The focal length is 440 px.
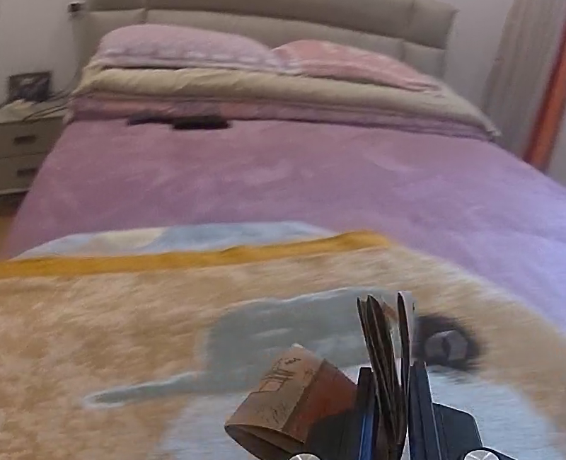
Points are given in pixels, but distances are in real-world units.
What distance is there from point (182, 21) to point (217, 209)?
1335 mm

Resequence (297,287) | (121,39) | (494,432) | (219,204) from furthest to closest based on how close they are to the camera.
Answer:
1. (121,39)
2. (219,204)
3. (297,287)
4. (494,432)

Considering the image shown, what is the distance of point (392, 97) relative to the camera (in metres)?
1.63

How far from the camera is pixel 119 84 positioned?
51.08 inches

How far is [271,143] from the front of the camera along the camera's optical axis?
49.58 inches

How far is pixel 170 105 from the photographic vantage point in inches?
53.40

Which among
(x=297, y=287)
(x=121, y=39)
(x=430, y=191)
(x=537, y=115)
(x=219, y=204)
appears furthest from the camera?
(x=537, y=115)

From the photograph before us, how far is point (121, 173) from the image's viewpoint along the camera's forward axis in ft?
3.16

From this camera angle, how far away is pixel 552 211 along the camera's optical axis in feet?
3.65

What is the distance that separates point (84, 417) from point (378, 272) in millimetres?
225

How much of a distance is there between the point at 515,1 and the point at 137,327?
2867mm

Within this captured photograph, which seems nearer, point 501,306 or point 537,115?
point 501,306

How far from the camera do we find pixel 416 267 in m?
0.33

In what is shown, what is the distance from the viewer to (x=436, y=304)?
11.48 inches

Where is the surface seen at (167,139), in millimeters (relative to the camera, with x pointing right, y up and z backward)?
(-336, 254, -1192)

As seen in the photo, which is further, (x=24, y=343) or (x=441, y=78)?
(x=441, y=78)

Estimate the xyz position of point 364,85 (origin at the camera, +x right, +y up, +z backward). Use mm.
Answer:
(295, 564, -1615)

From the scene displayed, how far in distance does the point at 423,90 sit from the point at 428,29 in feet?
2.21

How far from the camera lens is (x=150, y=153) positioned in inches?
42.53

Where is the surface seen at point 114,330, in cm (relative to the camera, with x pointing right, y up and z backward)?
(-10.2, -5.5, -23.9)

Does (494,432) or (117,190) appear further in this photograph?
(117,190)

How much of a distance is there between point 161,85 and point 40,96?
0.98m

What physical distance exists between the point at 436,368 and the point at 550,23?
2.49 m
